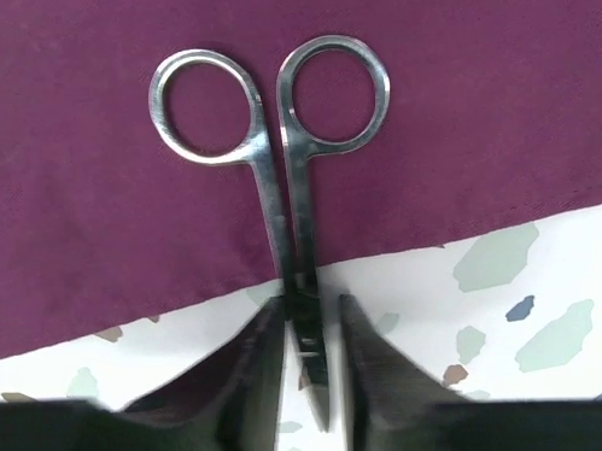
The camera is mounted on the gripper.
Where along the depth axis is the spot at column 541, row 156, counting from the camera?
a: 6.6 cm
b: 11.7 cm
b
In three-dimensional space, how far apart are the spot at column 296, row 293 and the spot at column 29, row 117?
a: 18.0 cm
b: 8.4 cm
b
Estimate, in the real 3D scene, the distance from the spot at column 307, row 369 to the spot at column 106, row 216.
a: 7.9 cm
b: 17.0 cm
a
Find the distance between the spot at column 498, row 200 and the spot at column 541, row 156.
1.6 cm.
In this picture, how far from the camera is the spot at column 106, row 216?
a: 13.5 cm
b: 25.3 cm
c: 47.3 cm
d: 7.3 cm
a
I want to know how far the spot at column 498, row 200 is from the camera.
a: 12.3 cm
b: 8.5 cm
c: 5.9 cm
a
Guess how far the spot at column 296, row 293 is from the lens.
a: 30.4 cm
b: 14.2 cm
b
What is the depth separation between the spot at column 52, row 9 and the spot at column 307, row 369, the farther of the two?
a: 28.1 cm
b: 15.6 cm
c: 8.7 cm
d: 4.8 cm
d
